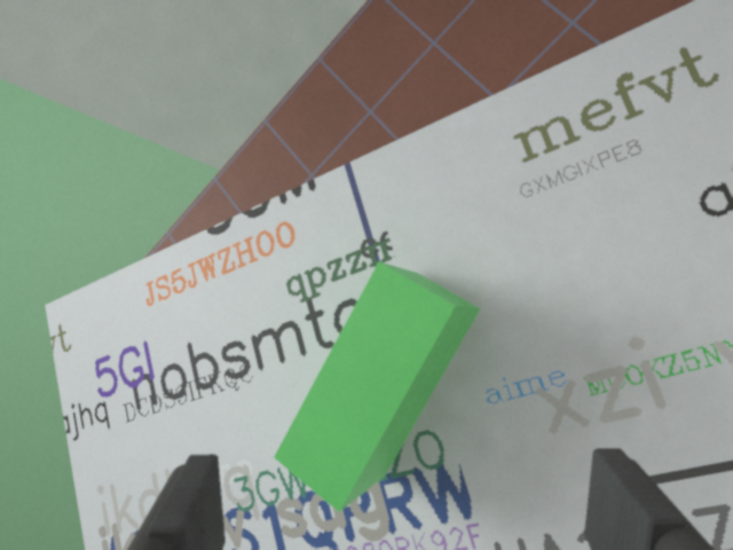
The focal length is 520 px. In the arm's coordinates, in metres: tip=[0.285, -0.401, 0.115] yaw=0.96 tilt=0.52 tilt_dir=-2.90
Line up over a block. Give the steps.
Block: at (375, 384)
Where the gripper would land: (485, 416)
Gap right in the picture ≈ -0.031 m
Gap up in the picture ≈ 0.018 m
Picture right, in the arm's axes = (cos(yaw), sin(yaw)) = (cos(0.96), sin(0.96)) = (0.574, 0.819)
Picture up, in the arm's axes = (-sin(yaw), cos(yaw)) = (-0.819, 0.574)
Move = gap right · picture right + gap up · picture up = -0.031 · (0.574, 0.819) + 0.018 · (-0.819, 0.574) = (-0.033, -0.015) m
New position = tip + move = (0.285, -0.401) + (-0.033, -0.015) = (0.252, -0.416) m
Distance to move = √((-0.033)² + (-0.015)²) = 0.036 m
Already lined up (within 0.02 m)? 0.036 ≥ 0.02, so no
